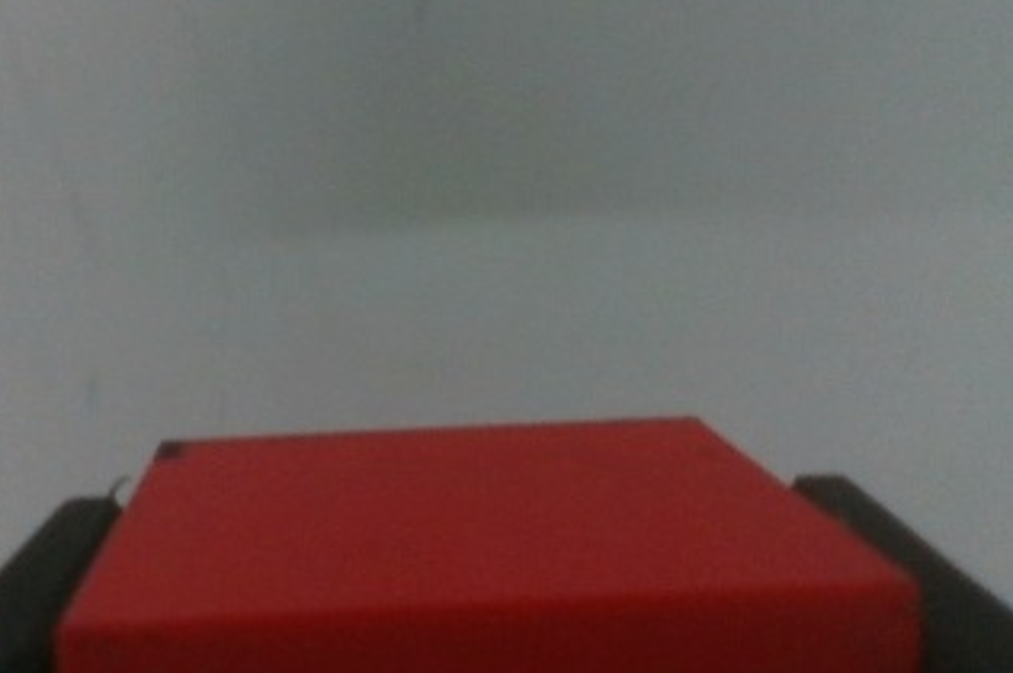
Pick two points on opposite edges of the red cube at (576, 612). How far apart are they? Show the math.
Real size ≈ 5.4 cm
Endpoints: (68, 612), (915, 612)
Apparent size = 915 − 68 = 847 px
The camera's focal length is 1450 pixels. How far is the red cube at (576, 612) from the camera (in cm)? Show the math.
Distance = focal length × real size ÷ apparent size = 1450 × 5.4 ÷ 847 = 9.2 cm
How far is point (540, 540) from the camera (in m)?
0.101
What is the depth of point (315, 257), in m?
0.205
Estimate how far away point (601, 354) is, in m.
0.210
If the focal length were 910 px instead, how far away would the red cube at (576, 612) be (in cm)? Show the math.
Distance = focal length × real size ÷ apparent size = 910 × 5.4 ÷ 847 = 5.8 cm
